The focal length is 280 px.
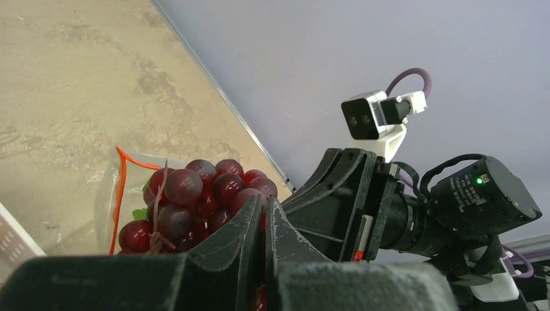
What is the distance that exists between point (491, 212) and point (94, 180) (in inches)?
18.51

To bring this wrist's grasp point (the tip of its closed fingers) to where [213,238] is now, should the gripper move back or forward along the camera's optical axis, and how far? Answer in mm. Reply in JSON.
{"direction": "back", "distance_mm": 60}

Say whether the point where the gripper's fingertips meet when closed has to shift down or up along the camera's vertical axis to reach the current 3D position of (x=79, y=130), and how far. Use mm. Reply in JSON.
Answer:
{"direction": "up", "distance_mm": 64}

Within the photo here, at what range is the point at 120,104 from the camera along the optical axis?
0.48m

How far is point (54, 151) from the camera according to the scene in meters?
0.38

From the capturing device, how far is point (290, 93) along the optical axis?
676 mm

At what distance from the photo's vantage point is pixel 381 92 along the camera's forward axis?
24.9 centimetres

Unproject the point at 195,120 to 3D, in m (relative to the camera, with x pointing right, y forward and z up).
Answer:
(-0.176, 0.591, 0.077)

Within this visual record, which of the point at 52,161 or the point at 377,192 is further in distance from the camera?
the point at 52,161

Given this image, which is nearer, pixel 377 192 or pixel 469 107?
pixel 377 192

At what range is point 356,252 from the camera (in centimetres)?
21.8

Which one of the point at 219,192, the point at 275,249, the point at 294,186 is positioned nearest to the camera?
the point at 275,249

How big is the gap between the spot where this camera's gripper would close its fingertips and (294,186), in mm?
635

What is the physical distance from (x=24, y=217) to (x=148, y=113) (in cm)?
24.8

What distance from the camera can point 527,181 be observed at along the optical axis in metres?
0.54

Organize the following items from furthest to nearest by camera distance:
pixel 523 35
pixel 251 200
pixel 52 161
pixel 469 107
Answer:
pixel 469 107 > pixel 523 35 > pixel 52 161 > pixel 251 200

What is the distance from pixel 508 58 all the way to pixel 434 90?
11.9 cm

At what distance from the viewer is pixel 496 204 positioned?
0.711 feet

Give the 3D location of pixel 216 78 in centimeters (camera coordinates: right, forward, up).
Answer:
(-16.6, 74.6, 21.0)

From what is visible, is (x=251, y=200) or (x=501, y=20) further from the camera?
(x=501, y=20)

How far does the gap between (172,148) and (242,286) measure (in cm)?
49.0

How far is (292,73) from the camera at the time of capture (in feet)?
2.14

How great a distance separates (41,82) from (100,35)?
16.1 cm

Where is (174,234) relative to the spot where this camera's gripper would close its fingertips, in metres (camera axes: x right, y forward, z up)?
(-0.052, 0.009, -0.020)

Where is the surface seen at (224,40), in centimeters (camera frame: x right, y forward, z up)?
(-13.5, 69.2, 28.9)

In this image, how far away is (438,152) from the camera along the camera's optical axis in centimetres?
58.2

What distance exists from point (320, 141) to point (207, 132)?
27.2 centimetres
